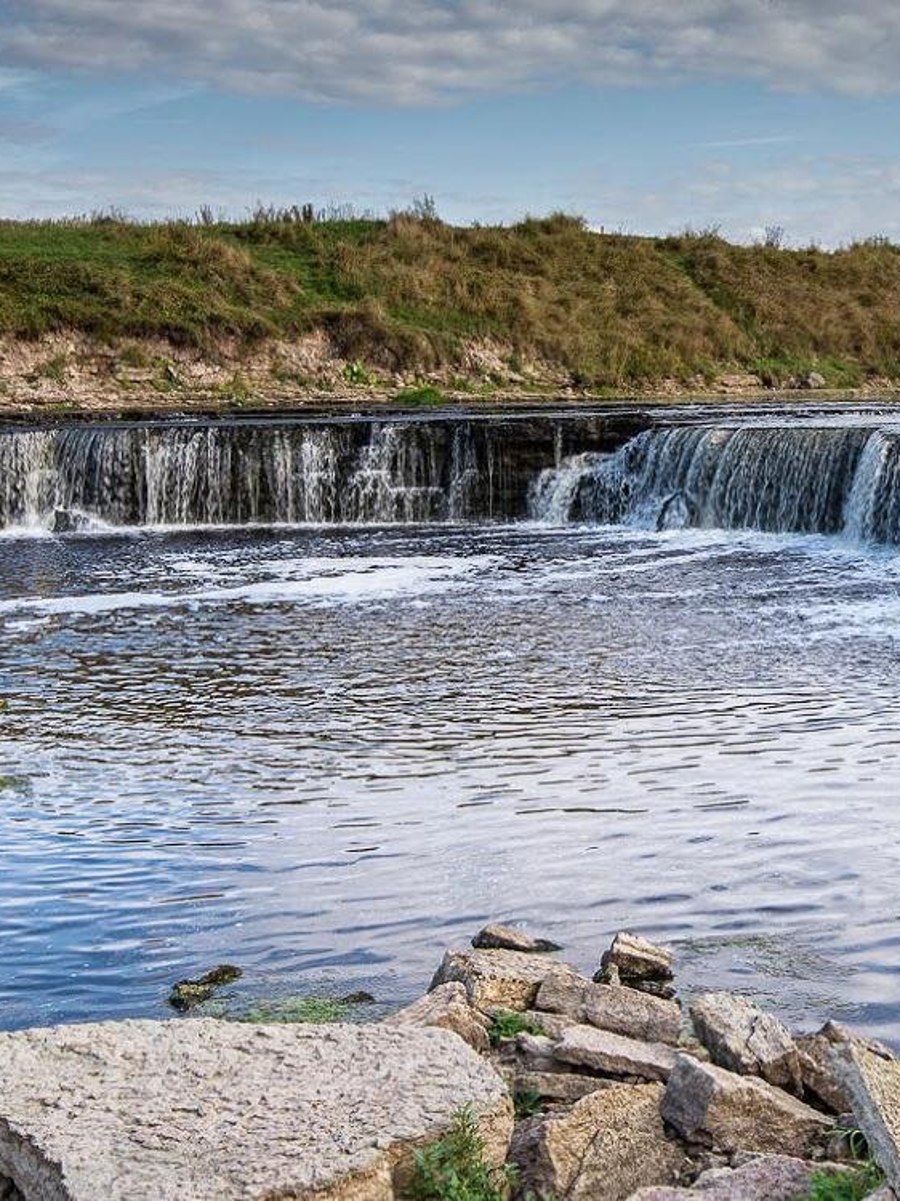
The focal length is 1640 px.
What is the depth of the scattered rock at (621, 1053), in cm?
505.1
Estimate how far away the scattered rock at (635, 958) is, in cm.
623.4
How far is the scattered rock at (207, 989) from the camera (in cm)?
626.6
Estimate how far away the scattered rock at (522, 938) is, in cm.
650.8
